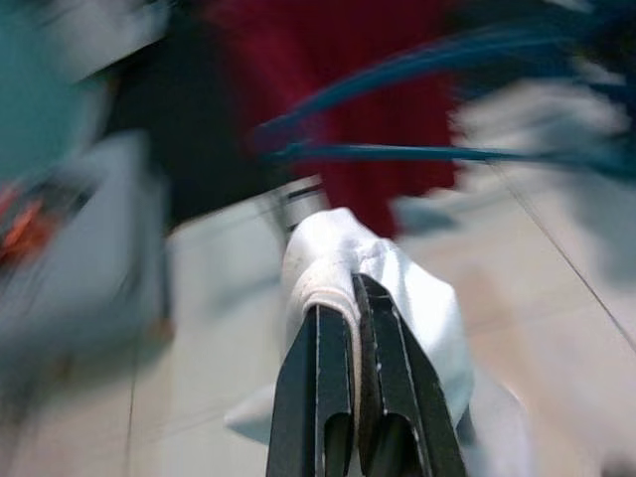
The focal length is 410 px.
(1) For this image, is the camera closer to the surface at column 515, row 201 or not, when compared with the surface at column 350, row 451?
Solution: No
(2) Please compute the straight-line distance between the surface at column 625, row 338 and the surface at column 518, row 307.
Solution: Around 191 millimetres
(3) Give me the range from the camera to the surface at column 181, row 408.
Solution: Around 867 millimetres
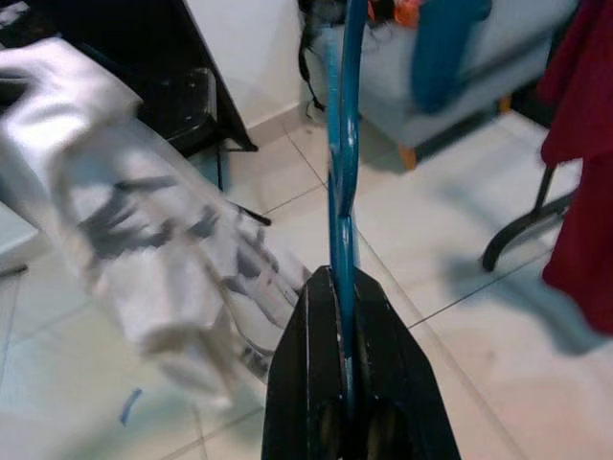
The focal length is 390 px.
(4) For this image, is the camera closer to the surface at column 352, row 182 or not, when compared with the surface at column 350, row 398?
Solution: No
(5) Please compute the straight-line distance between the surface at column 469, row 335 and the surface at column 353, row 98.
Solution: Around 880 millimetres
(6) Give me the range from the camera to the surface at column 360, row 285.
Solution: Around 88 millimetres
